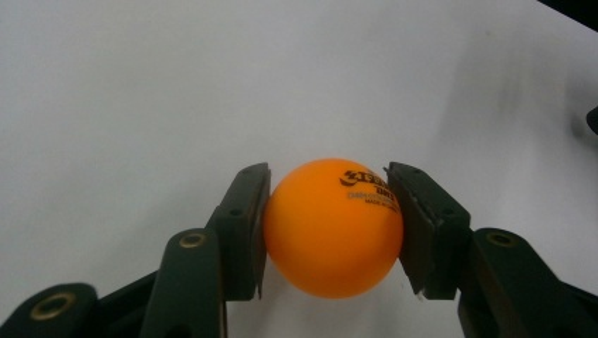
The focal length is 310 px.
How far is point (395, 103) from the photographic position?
179 mm

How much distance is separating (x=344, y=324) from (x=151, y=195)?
0.306 feet

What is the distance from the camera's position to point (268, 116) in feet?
0.512

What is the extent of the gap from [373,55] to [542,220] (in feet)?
0.439

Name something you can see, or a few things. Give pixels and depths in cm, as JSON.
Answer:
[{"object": "ball", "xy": [332, 227], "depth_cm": 6.7}]

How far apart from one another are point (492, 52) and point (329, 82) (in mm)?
138

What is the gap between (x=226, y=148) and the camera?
0.469 feet

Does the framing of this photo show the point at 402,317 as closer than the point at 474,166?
Yes

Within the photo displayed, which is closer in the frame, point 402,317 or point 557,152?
point 402,317

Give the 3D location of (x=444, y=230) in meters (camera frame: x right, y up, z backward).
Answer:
(0.029, -0.012, -0.061)

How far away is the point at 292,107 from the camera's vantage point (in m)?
0.162

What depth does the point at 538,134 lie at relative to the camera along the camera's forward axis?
0.193 metres

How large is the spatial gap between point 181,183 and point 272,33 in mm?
110

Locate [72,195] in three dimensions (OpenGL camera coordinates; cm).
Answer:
(-8.9, -1.0, -12.0)

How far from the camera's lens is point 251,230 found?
0.068 m

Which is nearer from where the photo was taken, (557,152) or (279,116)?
(279,116)

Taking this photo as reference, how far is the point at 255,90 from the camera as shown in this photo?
0.532 feet

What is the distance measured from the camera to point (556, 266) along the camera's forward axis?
0.498ft
